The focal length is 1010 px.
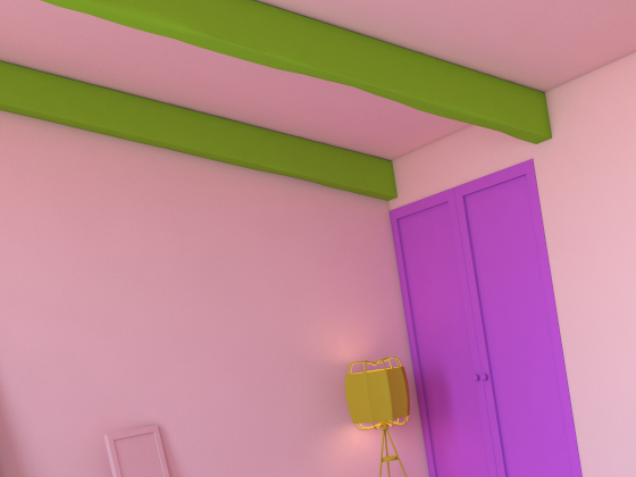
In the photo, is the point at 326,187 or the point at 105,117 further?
the point at 326,187

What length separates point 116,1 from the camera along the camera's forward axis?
16.2ft

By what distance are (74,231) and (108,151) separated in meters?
0.59

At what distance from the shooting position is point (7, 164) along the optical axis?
6.43 meters

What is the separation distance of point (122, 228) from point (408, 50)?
2.28 meters

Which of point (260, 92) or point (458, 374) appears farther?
point (458, 374)

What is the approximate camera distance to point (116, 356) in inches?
257

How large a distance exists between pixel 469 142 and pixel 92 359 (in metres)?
2.87

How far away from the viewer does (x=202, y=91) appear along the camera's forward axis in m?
6.60

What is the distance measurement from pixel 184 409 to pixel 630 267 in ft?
9.90

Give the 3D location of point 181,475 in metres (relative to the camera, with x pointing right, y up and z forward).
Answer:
(-0.91, -1.57, 6.59)

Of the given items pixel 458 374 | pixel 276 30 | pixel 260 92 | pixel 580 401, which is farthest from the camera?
pixel 458 374

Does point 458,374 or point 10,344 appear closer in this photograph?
point 10,344

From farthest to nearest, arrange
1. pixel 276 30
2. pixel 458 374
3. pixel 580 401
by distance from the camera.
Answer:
1. pixel 458 374
2. pixel 580 401
3. pixel 276 30

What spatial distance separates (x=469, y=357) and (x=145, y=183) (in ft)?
8.28

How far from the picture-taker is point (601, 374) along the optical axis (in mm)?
5860

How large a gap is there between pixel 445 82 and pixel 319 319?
2.21m

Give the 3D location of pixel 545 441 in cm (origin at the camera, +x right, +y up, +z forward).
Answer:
(146, -130, 635)

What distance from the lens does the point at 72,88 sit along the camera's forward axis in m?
6.58

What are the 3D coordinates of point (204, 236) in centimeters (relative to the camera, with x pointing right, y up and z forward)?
(-78, 1, 697)

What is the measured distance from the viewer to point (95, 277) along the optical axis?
21.5 ft

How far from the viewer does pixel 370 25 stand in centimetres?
547

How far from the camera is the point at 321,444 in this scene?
712 centimetres
